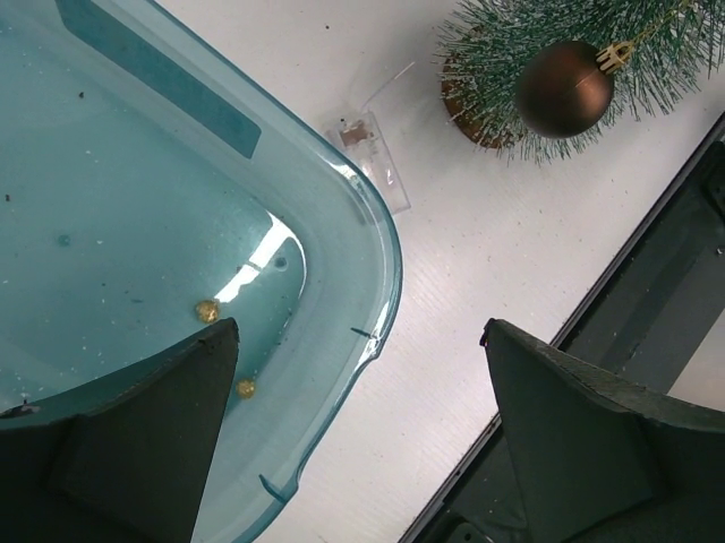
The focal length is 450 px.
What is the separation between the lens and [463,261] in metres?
0.371

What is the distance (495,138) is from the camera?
35.2cm

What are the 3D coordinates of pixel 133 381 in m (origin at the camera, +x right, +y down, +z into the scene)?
(-0.048, 0.022, 0.092)

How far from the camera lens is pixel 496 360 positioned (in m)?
0.138

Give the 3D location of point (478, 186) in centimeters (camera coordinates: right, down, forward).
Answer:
(9.5, -7.8, 37.4)

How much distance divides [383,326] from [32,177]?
0.753 feet

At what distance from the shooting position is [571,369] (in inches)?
3.88

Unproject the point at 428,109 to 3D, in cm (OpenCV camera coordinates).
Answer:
(5.1, -13.7, 35.7)

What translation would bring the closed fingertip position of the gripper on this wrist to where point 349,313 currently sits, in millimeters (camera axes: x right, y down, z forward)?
(-8, 4, 122)

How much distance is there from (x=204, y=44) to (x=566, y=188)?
32.6 cm

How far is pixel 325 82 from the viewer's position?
32.8 cm

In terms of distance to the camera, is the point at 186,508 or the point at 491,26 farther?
the point at 491,26

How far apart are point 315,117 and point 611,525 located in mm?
308

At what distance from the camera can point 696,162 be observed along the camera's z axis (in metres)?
0.461

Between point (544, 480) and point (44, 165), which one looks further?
point (44, 165)

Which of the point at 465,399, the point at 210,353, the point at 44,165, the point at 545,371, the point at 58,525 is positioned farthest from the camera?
the point at 465,399

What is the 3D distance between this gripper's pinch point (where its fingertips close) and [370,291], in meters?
0.112

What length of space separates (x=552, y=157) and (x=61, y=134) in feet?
1.229

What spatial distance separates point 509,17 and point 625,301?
11.58 inches

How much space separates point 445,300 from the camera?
366 mm

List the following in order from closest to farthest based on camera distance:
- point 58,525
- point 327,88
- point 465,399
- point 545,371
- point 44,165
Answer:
point 58,525
point 545,371
point 44,165
point 327,88
point 465,399

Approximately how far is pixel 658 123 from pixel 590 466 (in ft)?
1.583

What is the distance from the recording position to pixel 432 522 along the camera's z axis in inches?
14.36

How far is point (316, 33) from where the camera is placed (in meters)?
0.325

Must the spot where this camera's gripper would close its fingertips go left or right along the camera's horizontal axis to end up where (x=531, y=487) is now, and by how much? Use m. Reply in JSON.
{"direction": "right", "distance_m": 0.043}

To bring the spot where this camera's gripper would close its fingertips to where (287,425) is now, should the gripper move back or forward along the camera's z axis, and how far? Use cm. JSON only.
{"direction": "forward", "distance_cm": 12.4}
